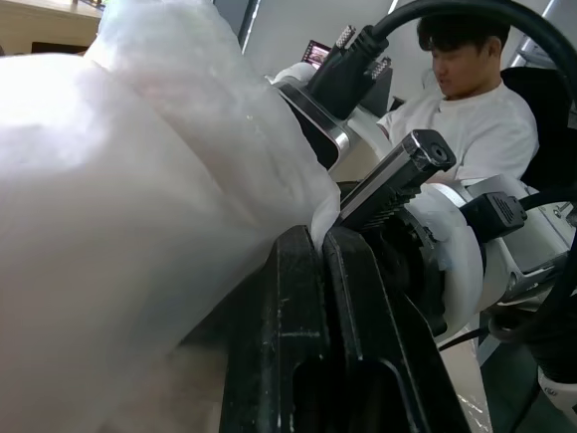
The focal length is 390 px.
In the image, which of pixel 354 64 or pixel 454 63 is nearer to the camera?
pixel 354 64

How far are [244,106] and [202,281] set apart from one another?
0.04m

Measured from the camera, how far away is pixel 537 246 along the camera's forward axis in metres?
0.19

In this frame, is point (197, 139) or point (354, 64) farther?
point (354, 64)

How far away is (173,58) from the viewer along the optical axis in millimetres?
86

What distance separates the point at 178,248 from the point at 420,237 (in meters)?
0.09

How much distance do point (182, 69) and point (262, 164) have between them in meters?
0.03

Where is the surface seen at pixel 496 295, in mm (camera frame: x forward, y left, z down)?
(184, -97, 37)

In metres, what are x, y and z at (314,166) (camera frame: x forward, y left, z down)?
(0.102, -0.007, -0.013)

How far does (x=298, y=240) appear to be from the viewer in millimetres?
82

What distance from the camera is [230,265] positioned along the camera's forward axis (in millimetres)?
88

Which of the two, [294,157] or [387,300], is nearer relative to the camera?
[387,300]

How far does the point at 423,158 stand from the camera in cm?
10.1

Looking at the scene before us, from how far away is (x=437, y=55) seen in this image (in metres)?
0.92

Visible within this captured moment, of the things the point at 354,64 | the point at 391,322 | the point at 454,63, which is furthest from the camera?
the point at 454,63

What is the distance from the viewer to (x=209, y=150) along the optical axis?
0.281ft

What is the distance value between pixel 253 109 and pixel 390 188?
4.5 cm

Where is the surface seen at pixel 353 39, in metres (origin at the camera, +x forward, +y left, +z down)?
(0.123, -0.021, -0.056)

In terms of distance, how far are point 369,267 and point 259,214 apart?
0.03m

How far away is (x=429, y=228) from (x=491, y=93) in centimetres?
95.1

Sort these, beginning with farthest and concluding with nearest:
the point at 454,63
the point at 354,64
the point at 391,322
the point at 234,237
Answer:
the point at 454,63 → the point at 354,64 → the point at 234,237 → the point at 391,322

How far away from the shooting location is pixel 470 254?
0.484 feet

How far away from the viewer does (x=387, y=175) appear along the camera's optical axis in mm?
111
